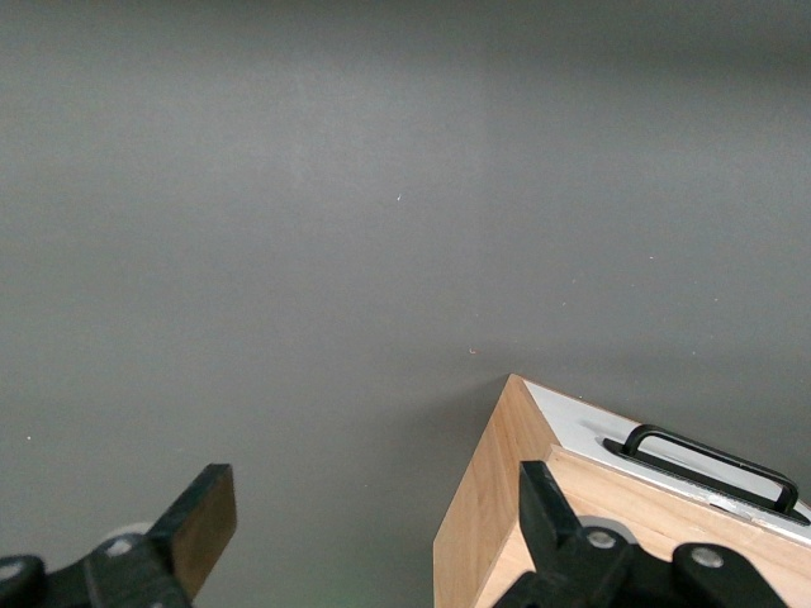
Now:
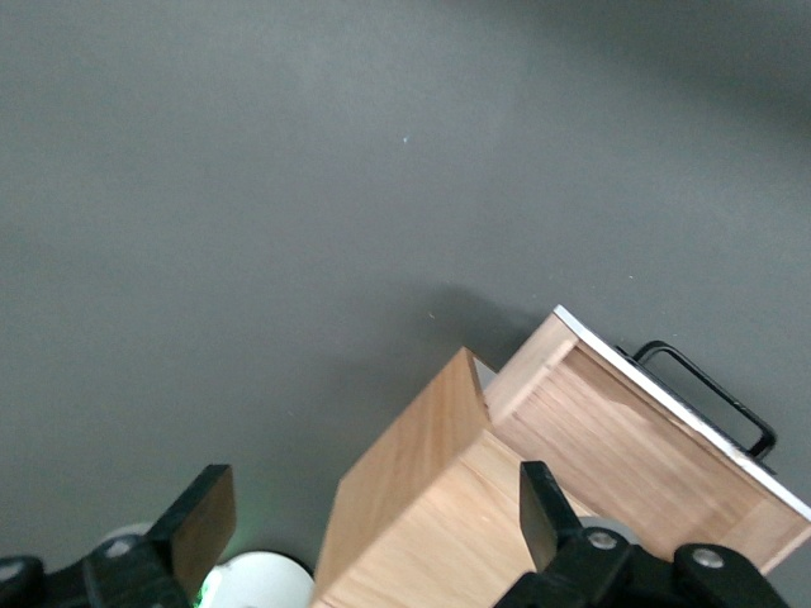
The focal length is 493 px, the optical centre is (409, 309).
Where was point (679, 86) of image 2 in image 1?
[635, 72]
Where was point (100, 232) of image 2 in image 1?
[151, 363]
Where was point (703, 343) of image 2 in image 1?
[751, 301]
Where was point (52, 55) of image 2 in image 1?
[81, 223]
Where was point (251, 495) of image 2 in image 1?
[349, 582]
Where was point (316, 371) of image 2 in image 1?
[378, 438]
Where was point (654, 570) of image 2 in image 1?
on the gripper
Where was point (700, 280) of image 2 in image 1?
[722, 241]
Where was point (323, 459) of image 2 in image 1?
[409, 524]
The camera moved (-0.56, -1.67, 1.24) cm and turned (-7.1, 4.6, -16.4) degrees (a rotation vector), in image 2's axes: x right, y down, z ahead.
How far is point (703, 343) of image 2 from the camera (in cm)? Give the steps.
Same point in image 1: (751, 301)
Lens distortion: small
Without the rotation = (751, 301) rotated by (7.1, -4.6, 16.4) degrees = (693, 329)
Disparity in y = 329 - 343 = -14 px
Pixels from centre = 329 - 309 = 20 px
Depth = (focal length * move down - pixels from centre * move ahead) / disparity = (493 * (-1.67) - 20 * 1.24) / (-14) = (-823.31 - 24.8) / (-14) = -848.11 / (-14) = 60.6 cm
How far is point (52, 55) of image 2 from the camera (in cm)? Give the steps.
Same point in image 1: (81, 223)
Lens distortion: small
Without the rotation = (81, 223) rotated by (7.1, -4.6, 16.4) degrees = (57, 46)
Disparity in y = 46 - 55 = -9 px, too small to triangulate
Depth ~ 52.5 cm
